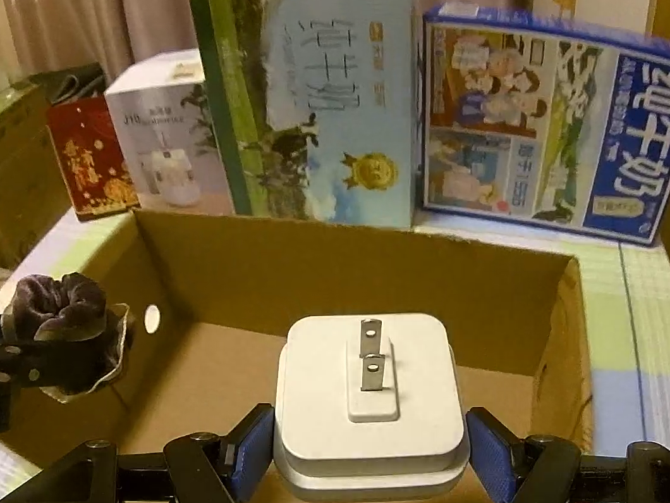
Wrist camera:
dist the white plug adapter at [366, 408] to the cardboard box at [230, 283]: 11.1 in
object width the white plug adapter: 2.0 in
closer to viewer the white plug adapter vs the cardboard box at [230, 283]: the white plug adapter
